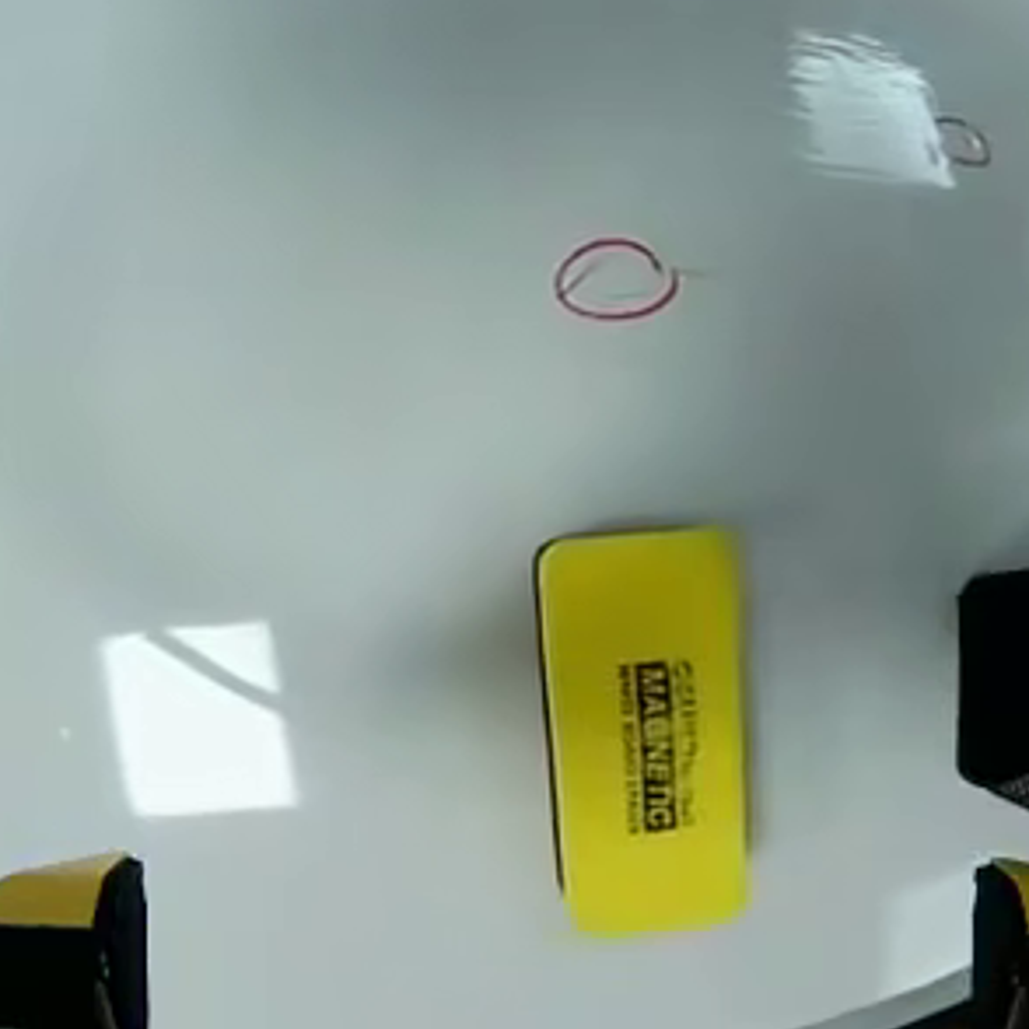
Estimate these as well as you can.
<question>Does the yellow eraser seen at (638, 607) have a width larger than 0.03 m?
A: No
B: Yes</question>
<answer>B</answer>
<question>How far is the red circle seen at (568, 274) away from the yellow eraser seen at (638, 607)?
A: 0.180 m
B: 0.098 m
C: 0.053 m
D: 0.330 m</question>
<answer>B</answer>
